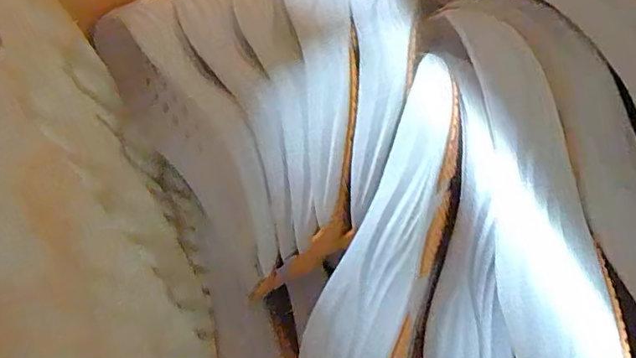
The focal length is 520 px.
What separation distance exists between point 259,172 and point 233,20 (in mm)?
133

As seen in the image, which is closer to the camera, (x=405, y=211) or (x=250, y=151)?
(x=405, y=211)

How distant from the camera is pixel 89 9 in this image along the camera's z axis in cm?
40.7

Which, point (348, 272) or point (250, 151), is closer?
point (348, 272)

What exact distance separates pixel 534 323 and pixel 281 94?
200 mm

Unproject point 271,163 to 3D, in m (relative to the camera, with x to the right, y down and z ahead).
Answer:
(-0.031, -0.009, 0.332)

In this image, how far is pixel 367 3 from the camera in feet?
1.221

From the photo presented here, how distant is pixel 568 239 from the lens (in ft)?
0.904

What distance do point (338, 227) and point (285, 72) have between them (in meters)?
0.111

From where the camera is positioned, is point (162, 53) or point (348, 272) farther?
point (162, 53)

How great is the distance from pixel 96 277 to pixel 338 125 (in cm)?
15.9

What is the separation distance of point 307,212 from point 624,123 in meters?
0.181

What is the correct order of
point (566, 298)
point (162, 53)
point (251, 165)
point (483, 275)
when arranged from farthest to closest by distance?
point (162, 53)
point (251, 165)
point (483, 275)
point (566, 298)

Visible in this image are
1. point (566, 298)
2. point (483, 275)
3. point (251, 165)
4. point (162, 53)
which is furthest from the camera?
point (162, 53)

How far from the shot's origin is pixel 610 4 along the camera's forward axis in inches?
11.91

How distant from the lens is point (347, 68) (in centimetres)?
33.2

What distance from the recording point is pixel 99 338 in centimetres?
22.3

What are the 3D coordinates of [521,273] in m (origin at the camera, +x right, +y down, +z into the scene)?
(0.104, 0.050, 0.276)

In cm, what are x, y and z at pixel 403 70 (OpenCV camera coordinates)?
(5.0, -6.4, 32.2)

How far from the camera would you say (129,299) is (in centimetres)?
25.8

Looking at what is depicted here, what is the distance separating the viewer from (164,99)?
0.420m

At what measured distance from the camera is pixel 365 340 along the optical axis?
275 millimetres

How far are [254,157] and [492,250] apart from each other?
0.503 ft
